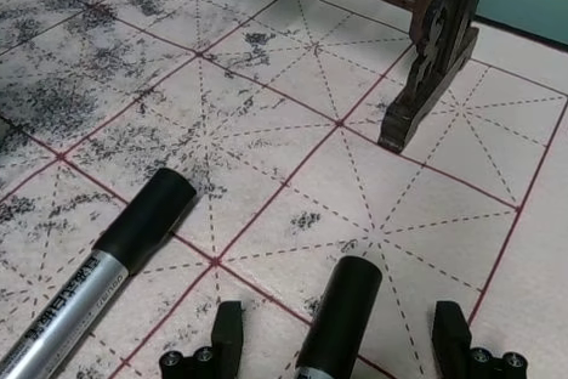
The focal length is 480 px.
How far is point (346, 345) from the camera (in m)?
0.16
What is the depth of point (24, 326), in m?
0.18
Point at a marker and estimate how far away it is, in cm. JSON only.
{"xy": [123, 249], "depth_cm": 18.2}
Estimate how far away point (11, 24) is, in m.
0.30
